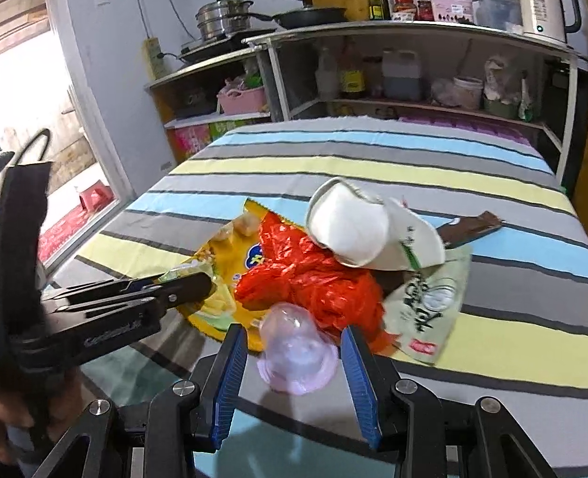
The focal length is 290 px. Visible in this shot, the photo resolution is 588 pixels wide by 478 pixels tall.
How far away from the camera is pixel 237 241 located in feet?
0.77

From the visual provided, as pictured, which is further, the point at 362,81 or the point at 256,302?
the point at 362,81

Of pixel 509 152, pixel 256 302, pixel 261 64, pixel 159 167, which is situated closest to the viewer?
pixel 256 302

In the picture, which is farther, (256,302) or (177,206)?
(177,206)

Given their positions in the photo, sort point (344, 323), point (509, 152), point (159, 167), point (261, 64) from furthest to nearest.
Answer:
point (159, 167) > point (261, 64) > point (509, 152) > point (344, 323)

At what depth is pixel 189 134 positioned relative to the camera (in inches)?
53.45

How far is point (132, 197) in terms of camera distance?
132.8cm

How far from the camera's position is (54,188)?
280.2 centimetres

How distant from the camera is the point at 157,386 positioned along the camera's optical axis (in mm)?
156

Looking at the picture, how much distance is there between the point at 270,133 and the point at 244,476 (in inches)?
19.39

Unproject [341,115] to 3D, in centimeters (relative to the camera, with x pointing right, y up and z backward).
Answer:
(21.8, 57.6, -125.3)

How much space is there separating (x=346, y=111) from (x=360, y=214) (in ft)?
4.09

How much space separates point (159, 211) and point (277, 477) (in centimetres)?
33.3

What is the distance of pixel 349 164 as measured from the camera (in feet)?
1.14

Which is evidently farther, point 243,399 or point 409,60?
point 409,60

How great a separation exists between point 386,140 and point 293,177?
0.16 meters

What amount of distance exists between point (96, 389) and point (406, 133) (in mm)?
486

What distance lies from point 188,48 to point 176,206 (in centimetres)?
108.7

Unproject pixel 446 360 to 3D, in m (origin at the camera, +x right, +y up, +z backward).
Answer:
(0.088, -0.068, -0.139)

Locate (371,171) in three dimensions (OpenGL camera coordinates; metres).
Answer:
(0.090, 0.079, -0.325)

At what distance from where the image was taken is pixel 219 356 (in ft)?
0.30

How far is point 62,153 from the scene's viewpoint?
2827mm

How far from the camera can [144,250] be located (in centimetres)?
28.6
